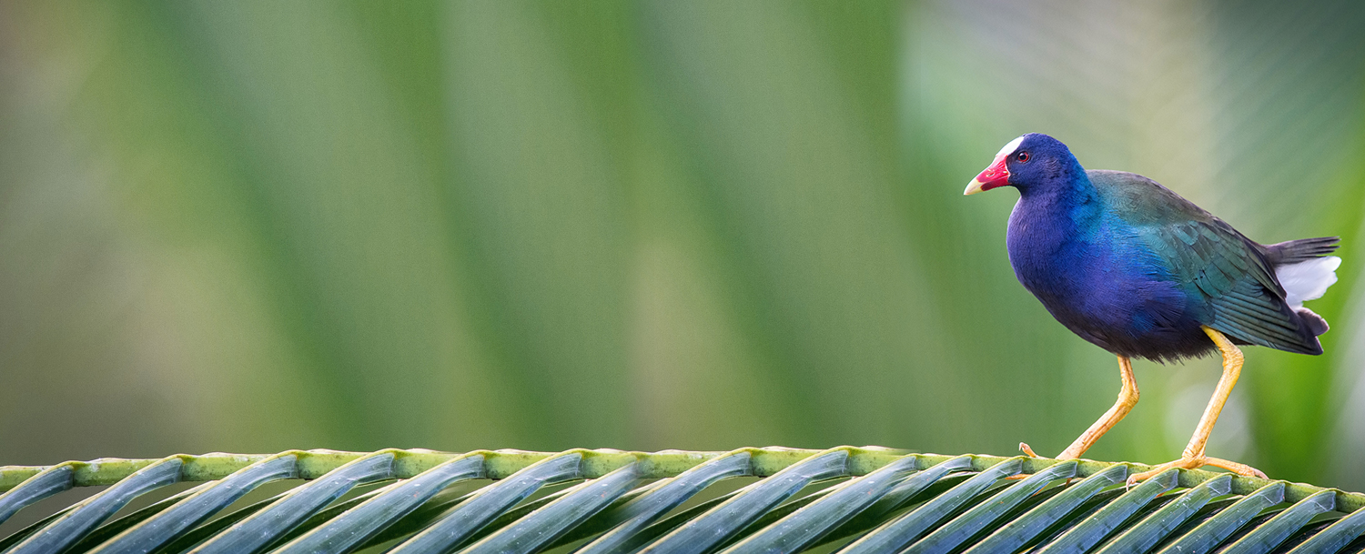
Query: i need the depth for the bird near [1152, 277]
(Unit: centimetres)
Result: 87.5 centimetres.
